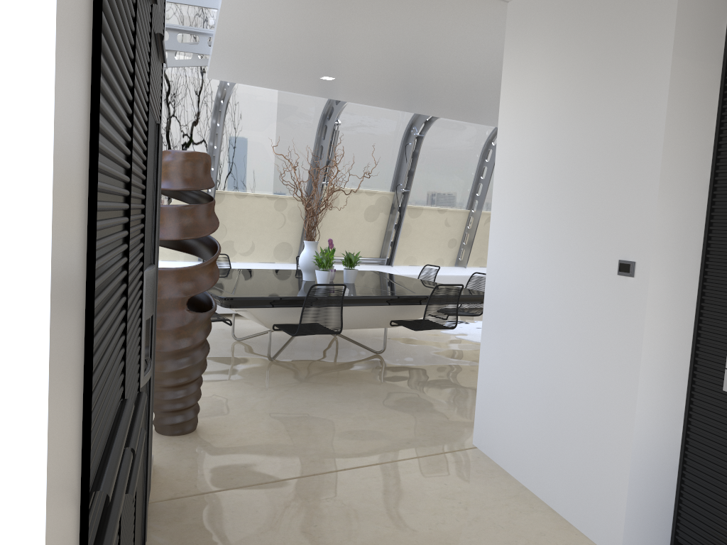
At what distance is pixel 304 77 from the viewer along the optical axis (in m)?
6.59

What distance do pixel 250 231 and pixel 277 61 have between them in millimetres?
3545

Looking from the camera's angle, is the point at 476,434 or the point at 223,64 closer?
the point at 476,434

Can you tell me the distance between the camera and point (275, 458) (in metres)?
3.80

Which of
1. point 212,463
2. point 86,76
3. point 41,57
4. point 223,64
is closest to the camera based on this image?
point 41,57

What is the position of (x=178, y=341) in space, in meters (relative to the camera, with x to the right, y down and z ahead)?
(-1.16, 0.44, 3.96)

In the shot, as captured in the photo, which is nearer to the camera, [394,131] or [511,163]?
[511,163]

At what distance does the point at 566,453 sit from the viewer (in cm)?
325

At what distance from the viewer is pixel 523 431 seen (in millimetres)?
3658

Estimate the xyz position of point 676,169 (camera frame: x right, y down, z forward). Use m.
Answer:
(1.35, -0.44, 2.71)

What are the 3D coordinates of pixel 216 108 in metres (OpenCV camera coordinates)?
(-1.92, -2.14, 8.21)

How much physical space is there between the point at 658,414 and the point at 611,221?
2.97 ft

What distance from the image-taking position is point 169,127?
808 centimetres

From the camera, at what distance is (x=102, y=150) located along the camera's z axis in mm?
978

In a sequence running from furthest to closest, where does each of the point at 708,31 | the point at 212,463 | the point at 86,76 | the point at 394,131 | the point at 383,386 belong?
1. the point at 394,131
2. the point at 383,386
3. the point at 212,463
4. the point at 708,31
5. the point at 86,76

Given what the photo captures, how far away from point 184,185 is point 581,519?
2.90m

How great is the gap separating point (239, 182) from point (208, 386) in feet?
13.8

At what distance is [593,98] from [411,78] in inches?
134

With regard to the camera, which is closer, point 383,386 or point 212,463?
point 212,463

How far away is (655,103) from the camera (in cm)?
273

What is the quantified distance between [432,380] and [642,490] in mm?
3134

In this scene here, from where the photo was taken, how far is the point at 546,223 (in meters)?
3.51

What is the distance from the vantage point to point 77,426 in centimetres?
87
